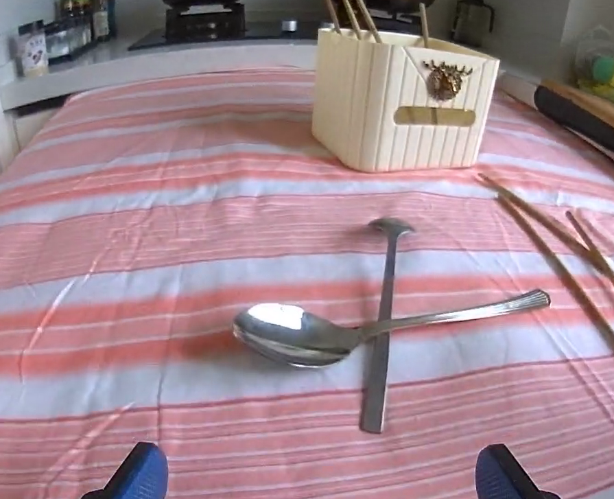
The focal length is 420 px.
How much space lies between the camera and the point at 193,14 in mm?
870

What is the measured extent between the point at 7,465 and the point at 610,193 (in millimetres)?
644

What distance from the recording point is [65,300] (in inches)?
9.22

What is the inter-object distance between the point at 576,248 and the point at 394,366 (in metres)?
0.237

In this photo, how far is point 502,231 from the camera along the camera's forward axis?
0.329 meters

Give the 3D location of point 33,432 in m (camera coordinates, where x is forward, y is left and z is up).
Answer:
(0.159, 0.134, -0.080)

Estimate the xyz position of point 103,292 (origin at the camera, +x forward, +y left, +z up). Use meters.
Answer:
(0.242, 0.127, -0.022)

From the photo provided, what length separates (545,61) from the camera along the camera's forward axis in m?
0.952

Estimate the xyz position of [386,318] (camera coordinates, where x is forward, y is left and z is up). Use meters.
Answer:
(0.236, -0.045, -0.038)

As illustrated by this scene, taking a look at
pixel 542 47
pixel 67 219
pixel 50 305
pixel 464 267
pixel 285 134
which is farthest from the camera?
pixel 542 47

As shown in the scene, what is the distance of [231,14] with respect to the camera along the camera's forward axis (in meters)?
0.892

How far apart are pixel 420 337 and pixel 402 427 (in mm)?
61

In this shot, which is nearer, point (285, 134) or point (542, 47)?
point (285, 134)

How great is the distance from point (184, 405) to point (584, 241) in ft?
1.184

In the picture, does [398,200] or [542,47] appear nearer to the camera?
[398,200]

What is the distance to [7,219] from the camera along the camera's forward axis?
31.3 centimetres

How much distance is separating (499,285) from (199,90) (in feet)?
1.792

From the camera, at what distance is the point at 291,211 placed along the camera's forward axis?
1.071 ft

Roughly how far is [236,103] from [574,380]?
1.693 feet

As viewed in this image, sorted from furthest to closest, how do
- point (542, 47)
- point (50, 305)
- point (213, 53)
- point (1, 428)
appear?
point (542, 47) → point (213, 53) → point (50, 305) → point (1, 428)

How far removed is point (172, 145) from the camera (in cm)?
42.8

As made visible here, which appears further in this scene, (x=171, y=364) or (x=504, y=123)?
(x=504, y=123)

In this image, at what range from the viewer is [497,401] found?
189 millimetres
